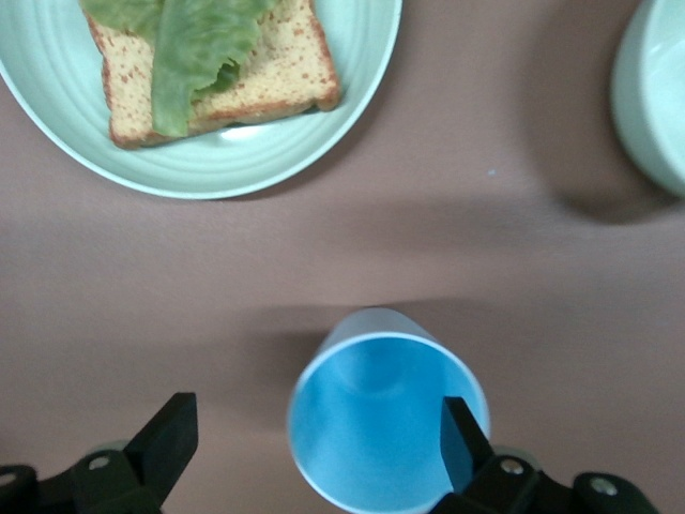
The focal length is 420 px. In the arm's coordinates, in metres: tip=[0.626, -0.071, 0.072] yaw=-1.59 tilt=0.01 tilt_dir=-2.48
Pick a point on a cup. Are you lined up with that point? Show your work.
Cup: at (365, 409)
Spot straight below the gripper: (327, 357)
Error right in the picture: about 0.021 m
Error up in the picture: about -0.028 m
Picture right, in the arm's axes = (cos(yaw), sin(yaw)) = (cos(-1.59), sin(-1.59)) = (-0.019, -1.000)
Picture up, in the arm's axes = (-sin(yaw), cos(yaw)) = (1.000, -0.019)
Move = error right * picture right + error up * picture up = 0.021 * (-0.019, -1.000) + (-0.028) * (1.000, -0.019) = (-0.028, -0.020) m
New position = tip + move = (0.626, -0.071) + (-0.028, -0.020) = (0.598, -0.091) m
Length of the move = sqrt((-0.028)^2 + (-0.020)^2) = 0.034 m
Lined up (within 0.02 m)? 0.034 >= 0.02, so no
